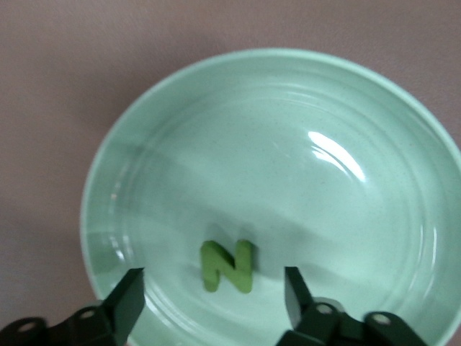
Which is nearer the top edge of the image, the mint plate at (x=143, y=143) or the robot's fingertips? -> The mint plate at (x=143, y=143) is closer to the top edge than the robot's fingertips.
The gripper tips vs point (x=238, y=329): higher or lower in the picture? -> In the picture, the gripper tips appear higher than point (x=238, y=329).
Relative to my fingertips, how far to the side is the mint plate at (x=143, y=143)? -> My estimate is 3.6 cm left.
